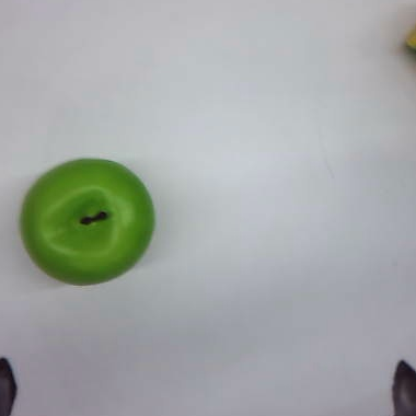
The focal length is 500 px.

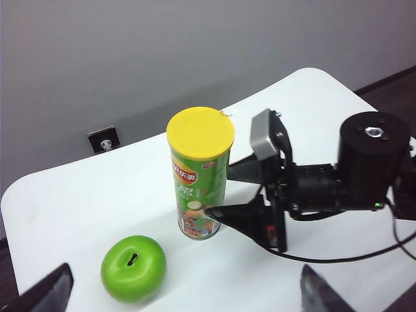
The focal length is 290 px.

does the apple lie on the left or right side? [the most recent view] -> left
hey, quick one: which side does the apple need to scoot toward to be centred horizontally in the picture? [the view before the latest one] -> right
